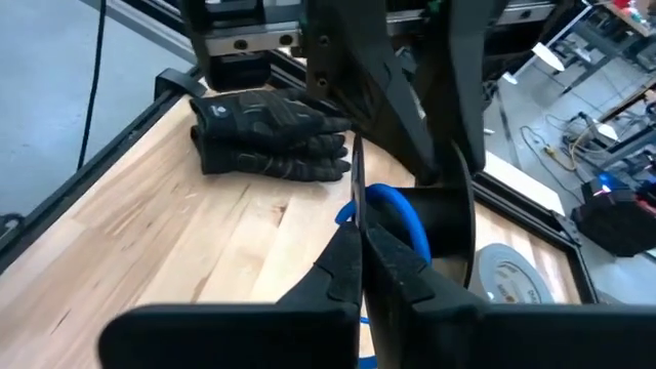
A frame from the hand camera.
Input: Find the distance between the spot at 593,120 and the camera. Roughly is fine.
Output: About 347 centimeters from the camera.
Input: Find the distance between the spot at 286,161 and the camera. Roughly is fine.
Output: About 41 centimeters from the camera.
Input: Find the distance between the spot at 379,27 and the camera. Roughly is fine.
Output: About 13 centimeters from the camera.
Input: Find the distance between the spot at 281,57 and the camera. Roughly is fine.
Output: About 55 centimeters from the camera.
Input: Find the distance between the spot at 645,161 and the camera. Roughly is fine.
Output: About 269 centimeters from the camera.
